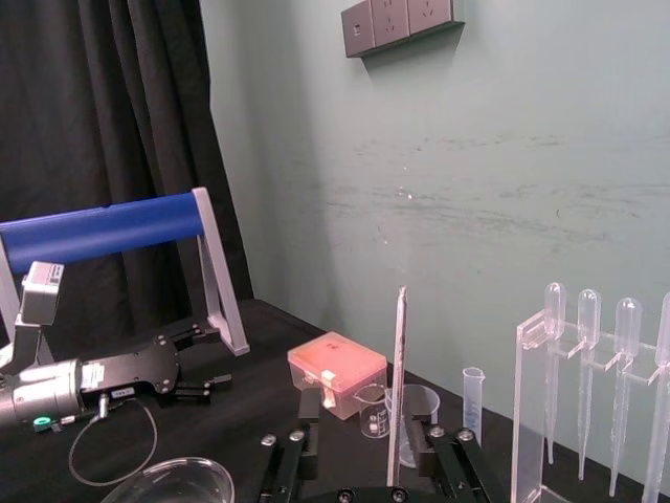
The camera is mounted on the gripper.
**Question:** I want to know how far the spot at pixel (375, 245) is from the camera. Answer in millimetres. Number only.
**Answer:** 997

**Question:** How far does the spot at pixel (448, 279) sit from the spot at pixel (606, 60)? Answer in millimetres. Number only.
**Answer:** 451

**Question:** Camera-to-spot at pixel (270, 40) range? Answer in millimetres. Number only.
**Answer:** 1108

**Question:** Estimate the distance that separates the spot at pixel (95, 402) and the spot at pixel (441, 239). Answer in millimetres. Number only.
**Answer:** 640

